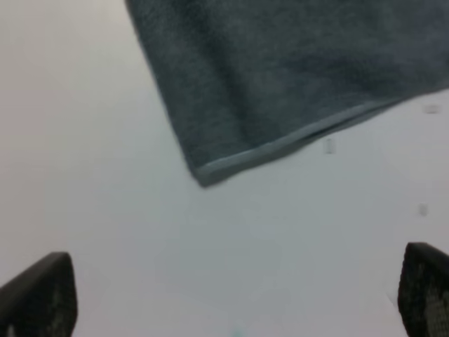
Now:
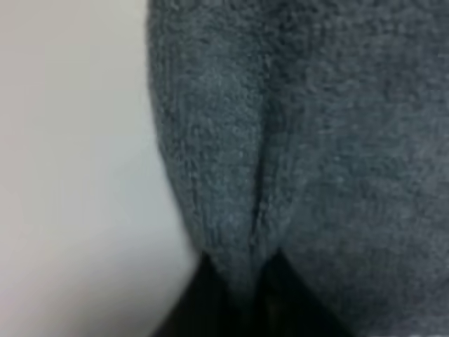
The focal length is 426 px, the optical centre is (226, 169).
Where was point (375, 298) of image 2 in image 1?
[239, 111]
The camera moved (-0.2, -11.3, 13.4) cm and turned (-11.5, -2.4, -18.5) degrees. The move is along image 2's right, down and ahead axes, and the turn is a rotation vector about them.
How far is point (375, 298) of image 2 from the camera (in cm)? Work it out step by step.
Match in image 1: (239, 111)
Lens distortion: small
With the camera's turn undone = (239, 111) rotated by (11.5, 2.4, 18.5) degrees = (291, 32)
Parallax in y = 32 - 298 = -266 px
Pixels from centre = 32 - 169 = -137 px
Depth = (focal length * move down - pixels from centre * move ahead) / parallax = (426 * (-11.3) - (-137) * 13.4) / (-266) = (-4813.8 - (-1835.8)) / (-266) = -2978 / (-266) = 11.2 cm
